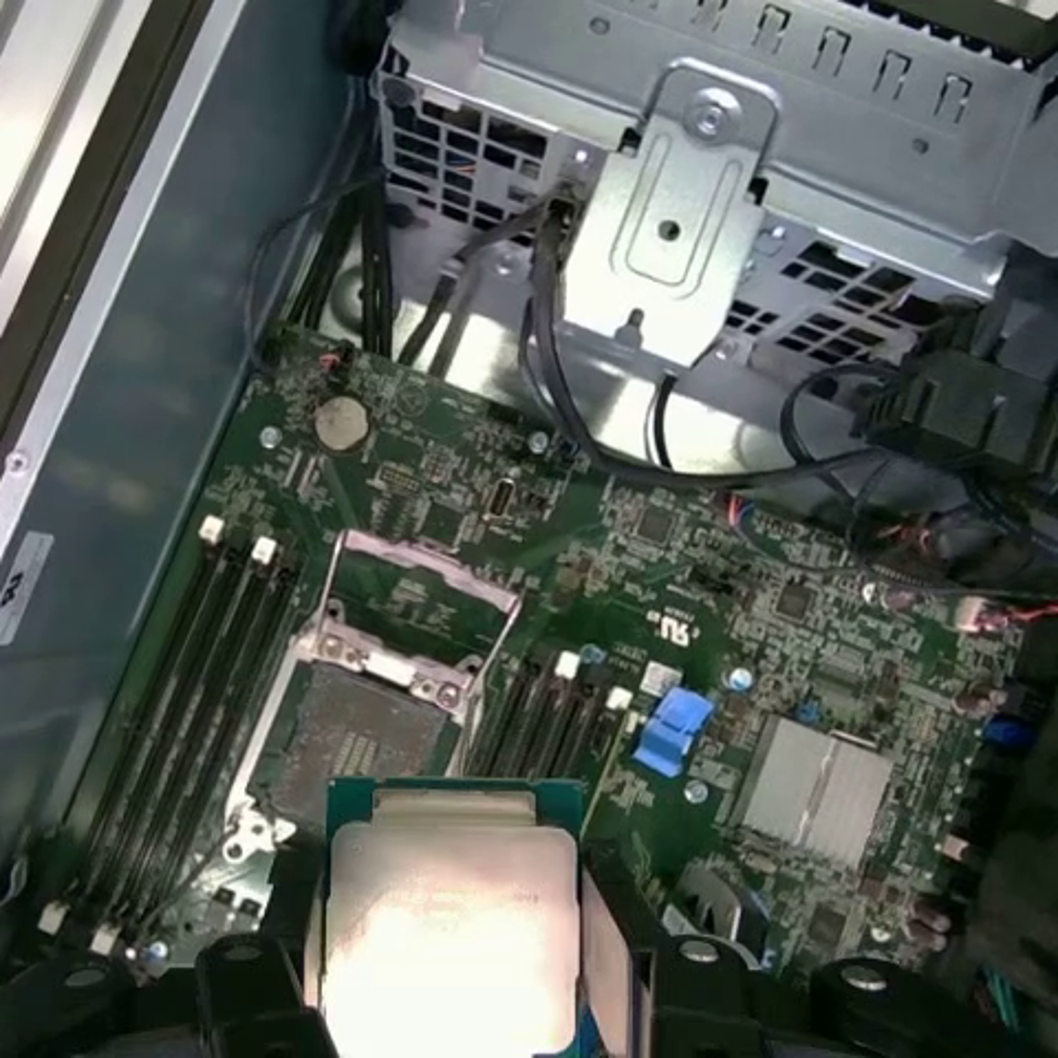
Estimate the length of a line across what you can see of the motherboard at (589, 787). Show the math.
Real size ≈ 30.1 cm
Endpoints: (149, 616), (919, 916)
Size in the image = √((919 - 149)² + (916 - 616)²) = 826 px
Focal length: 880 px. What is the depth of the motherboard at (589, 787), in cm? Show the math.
Distance from the camera = focal length × real size / size in the image = 880 × 30.1 / 826 = 32.1 cm
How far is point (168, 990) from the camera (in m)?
0.107
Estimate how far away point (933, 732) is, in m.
0.319
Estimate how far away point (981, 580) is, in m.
0.322
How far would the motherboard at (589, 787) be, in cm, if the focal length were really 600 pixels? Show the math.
Distance from the camera = focal length × real size / size in the image = 600 × 30.1 / 826 = 21.9 cm
